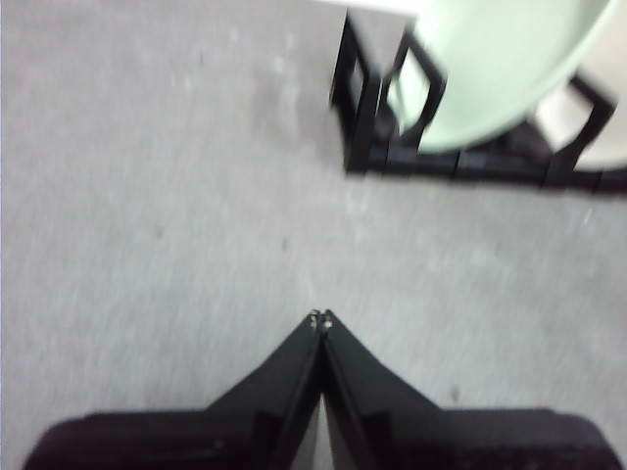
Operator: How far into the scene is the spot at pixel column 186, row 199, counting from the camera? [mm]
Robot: Around 287 millimeters
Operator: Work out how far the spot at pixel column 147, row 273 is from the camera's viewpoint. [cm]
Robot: Around 23.9 centimeters
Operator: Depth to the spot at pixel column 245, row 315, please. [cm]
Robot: Around 23.1 centimeters
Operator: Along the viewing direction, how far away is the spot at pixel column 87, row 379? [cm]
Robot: Around 19.2 centimeters
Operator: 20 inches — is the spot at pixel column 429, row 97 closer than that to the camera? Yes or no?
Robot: Yes
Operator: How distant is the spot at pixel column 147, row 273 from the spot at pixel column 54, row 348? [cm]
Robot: Around 5.6 centimeters
